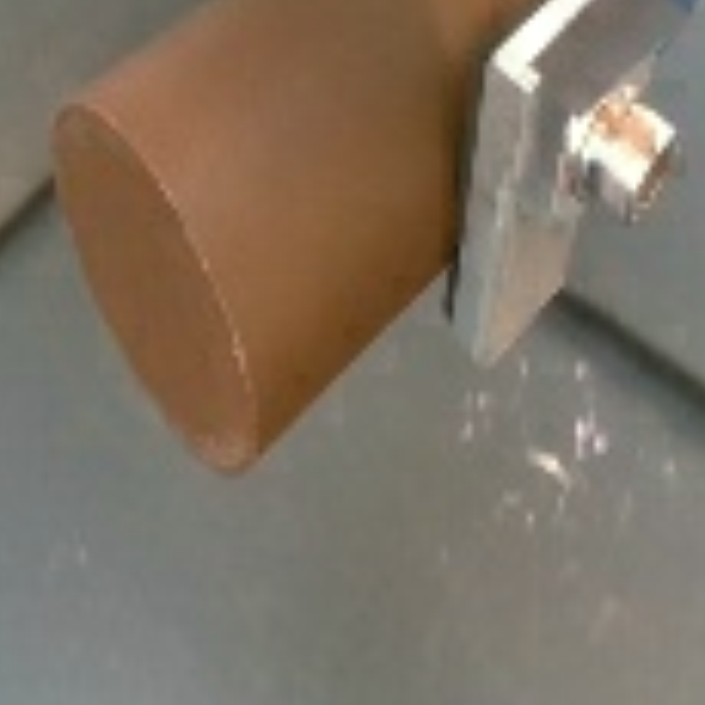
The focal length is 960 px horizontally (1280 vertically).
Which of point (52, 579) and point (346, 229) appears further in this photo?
point (52, 579)

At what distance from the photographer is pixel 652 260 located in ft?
0.95

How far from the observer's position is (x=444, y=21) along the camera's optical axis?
129 millimetres

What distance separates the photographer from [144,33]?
34.3 cm

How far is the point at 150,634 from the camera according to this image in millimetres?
254

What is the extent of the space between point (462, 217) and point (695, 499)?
17.2 cm

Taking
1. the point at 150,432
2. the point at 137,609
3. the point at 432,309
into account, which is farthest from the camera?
the point at 432,309

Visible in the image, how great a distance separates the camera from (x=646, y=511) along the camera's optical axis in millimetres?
274

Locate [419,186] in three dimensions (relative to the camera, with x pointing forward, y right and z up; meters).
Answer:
(0.126, 0.009, 0.016)

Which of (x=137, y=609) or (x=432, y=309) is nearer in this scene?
(x=137, y=609)

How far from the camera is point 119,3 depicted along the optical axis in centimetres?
33.6

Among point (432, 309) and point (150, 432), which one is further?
point (432, 309)

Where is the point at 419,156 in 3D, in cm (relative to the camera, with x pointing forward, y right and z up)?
(12.6, 0.9, 1.9)

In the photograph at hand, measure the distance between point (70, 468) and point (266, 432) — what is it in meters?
0.17

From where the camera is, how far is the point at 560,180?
118 mm

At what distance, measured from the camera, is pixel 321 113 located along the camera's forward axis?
119 millimetres

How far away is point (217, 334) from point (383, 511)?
165 mm

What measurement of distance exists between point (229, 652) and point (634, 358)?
0.14 metres

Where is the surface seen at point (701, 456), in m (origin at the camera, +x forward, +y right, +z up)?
(0.283, 0.102, -0.023)

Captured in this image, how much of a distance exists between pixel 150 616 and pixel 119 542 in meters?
0.02

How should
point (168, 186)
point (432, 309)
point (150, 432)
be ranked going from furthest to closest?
point (432, 309) > point (150, 432) > point (168, 186)

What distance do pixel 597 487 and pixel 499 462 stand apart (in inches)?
1.12

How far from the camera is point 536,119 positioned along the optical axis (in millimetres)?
113
